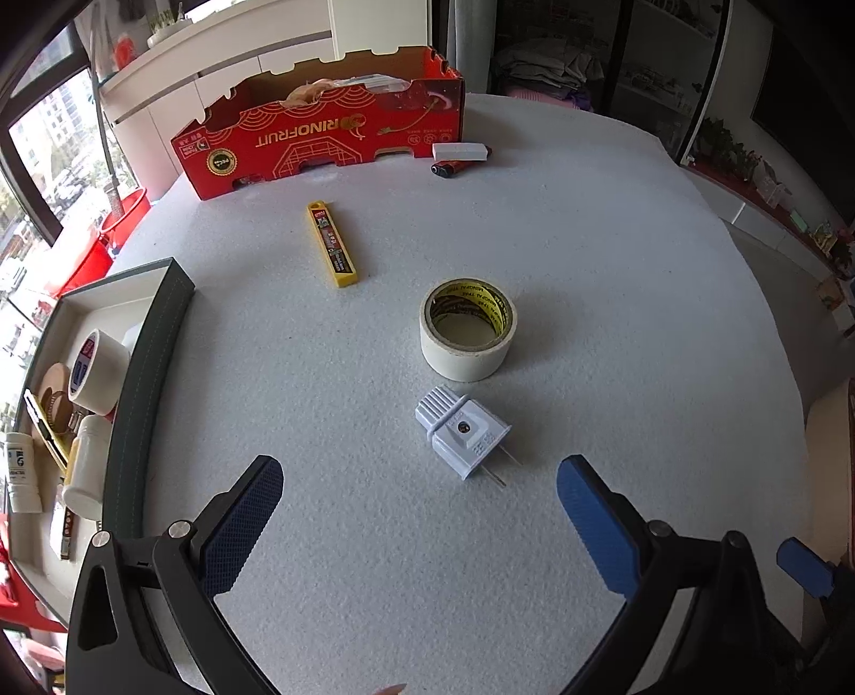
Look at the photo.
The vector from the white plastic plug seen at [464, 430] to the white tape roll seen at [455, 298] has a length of 7.2 centimetres.
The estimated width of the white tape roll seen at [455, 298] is 4.6 centimetres.
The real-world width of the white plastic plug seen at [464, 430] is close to 4.0 centimetres.
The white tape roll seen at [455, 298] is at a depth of 17.5 centimetres.
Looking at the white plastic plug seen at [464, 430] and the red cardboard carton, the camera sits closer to the white plastic plug.
